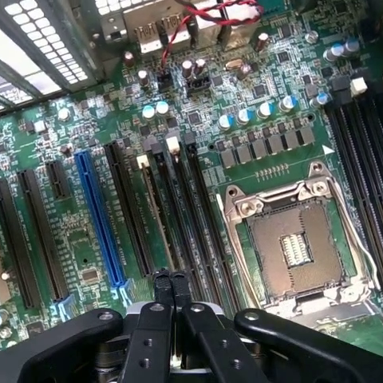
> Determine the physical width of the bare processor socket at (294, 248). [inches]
3.0 inches.
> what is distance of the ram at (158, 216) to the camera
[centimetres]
20.6 centimetres.
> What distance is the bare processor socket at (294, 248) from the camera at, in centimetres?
20.2 centimetres.
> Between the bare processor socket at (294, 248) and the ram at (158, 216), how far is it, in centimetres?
9.0 centimetres.
